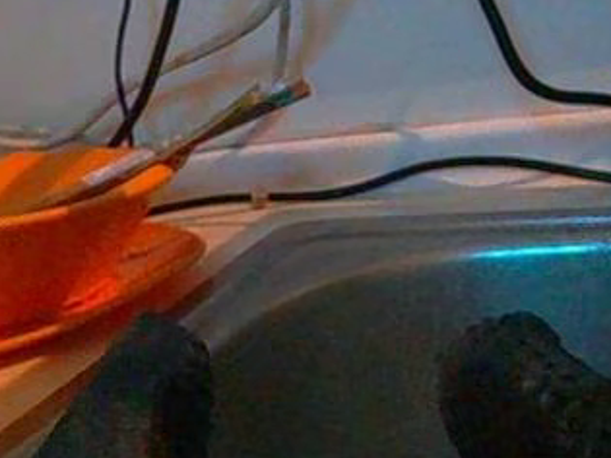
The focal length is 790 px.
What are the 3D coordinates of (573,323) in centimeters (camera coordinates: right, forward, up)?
(12.4, 36.8, -4.5)

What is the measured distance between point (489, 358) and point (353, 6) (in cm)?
38.2

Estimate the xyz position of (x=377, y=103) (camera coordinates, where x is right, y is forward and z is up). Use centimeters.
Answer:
(4.1, 47.1, 7.2)

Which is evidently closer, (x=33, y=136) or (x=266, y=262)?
(x=266, y=262)

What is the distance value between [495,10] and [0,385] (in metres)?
0.295

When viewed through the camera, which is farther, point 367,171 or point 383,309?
point 367,171

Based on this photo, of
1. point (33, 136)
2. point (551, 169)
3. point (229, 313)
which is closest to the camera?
point (229, 313)

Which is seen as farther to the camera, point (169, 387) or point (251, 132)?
point (251, 132)

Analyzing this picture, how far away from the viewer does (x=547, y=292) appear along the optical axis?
1.212 ft

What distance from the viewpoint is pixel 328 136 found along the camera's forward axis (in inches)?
19.26

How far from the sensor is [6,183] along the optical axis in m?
0.449

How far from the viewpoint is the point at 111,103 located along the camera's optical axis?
52.3cm

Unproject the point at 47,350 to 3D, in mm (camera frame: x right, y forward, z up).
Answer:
(-112, 331, -53)

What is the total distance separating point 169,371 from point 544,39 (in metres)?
0.374

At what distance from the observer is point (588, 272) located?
14.24 inches

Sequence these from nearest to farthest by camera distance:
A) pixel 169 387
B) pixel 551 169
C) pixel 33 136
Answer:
1. pixel 169 387
2. pixel 551 169
3. pixel 33 136

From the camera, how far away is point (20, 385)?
301mm

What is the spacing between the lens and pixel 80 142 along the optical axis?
544 millimetres

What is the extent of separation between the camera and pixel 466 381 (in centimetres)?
9.9

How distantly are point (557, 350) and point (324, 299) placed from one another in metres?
0.282

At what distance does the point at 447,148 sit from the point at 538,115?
5.3cm

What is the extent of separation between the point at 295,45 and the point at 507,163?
140 millimetres

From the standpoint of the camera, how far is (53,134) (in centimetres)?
55.7
